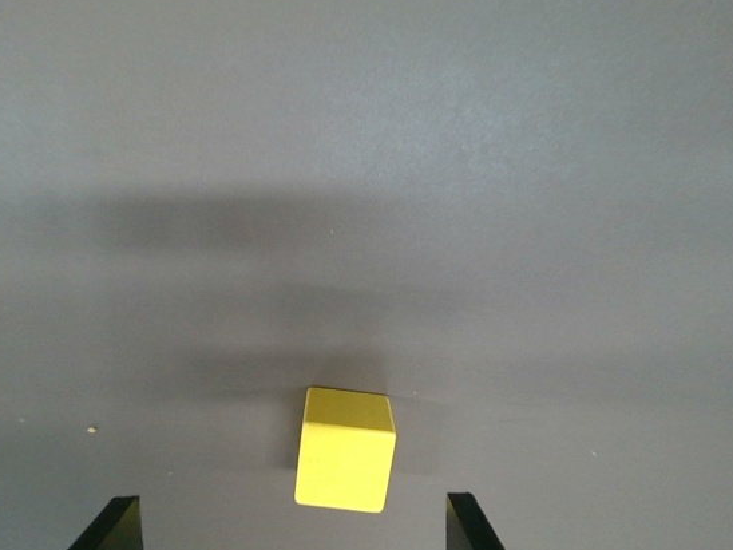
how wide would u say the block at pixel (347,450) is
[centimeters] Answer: About 4.9 centimeters
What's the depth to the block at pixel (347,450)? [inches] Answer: About 10.7 inches
